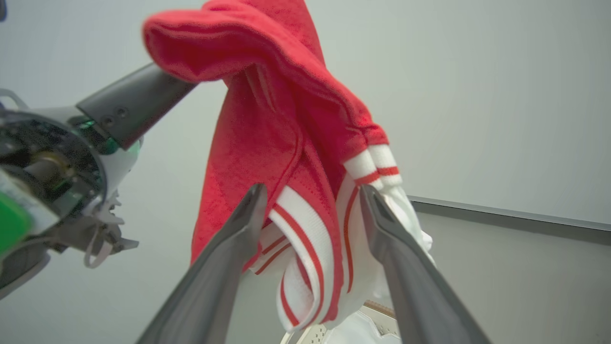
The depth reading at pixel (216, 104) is 57.3 centimeters.
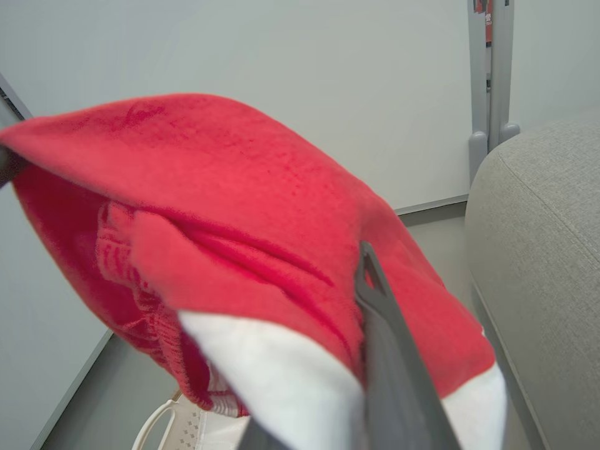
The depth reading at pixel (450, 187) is 71.9 centimeters.
